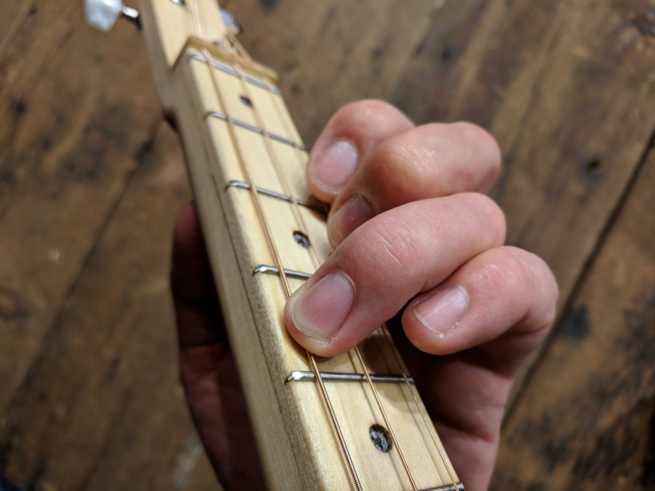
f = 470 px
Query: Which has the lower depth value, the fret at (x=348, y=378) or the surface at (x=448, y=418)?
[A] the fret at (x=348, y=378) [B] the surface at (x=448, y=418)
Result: [A]
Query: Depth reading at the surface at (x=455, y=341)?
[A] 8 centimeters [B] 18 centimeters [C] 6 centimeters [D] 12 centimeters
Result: [D]
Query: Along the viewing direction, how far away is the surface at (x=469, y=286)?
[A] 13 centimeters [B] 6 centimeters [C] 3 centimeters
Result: [A]
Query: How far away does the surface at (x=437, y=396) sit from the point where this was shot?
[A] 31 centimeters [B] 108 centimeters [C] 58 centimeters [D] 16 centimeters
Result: [D]
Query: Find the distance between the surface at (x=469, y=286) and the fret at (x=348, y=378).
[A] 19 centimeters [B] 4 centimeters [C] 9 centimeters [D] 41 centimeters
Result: [B]
